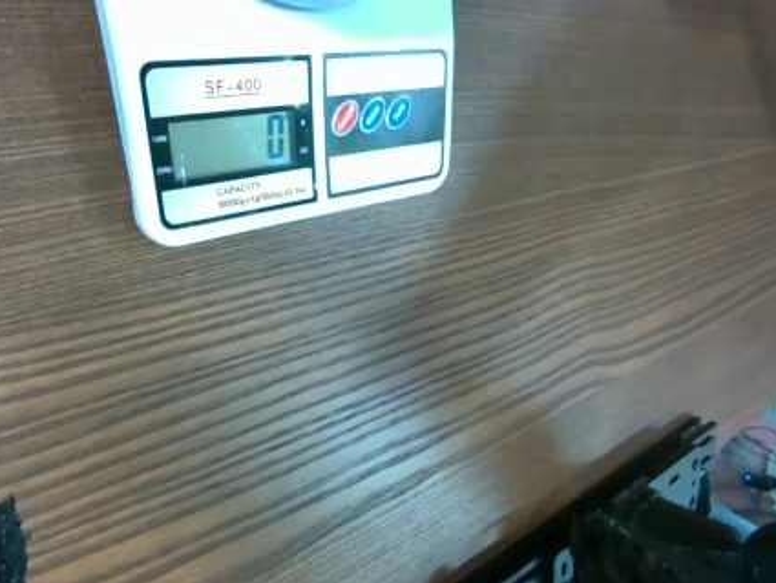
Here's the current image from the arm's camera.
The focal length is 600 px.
To centre the display by extending the frame, which side should I extend, right or left?
left

If the picture stays fixed, which way must the frame move to put the display in the centre, right or left?
left

